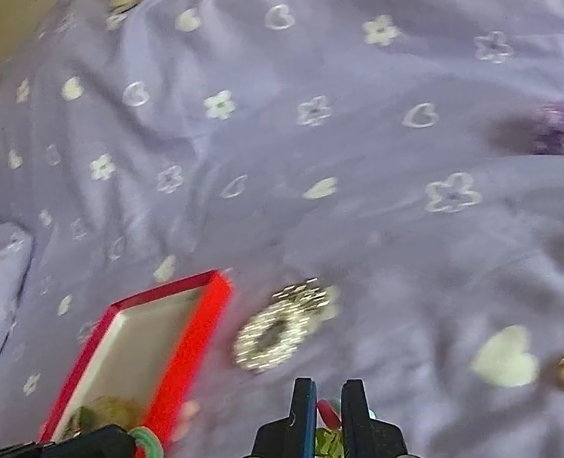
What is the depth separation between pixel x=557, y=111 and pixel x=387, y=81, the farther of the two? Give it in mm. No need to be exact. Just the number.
188
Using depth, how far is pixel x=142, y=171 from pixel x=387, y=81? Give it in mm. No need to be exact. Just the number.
391
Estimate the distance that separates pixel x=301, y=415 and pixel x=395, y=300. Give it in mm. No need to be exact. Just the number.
176
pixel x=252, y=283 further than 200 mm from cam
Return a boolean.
true
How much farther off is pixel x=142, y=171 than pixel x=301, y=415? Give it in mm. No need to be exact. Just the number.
512
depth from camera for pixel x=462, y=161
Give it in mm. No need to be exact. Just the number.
325
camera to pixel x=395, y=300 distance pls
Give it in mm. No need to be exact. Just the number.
253
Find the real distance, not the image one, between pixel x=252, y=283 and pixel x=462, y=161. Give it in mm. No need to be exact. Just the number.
223
